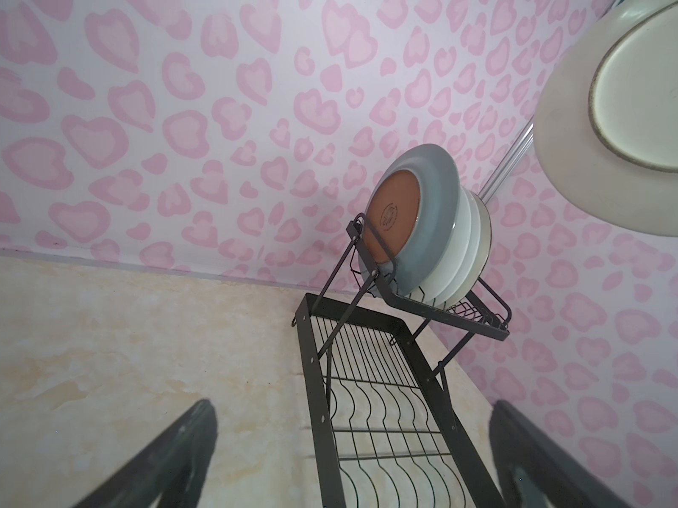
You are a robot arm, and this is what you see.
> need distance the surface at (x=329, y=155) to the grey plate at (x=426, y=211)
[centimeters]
Approximately 32.4 cm.
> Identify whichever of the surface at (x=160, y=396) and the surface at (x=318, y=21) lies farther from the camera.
The surface at (x=318, y=21), I'd say.
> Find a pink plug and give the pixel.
I can't see the pink plug here.
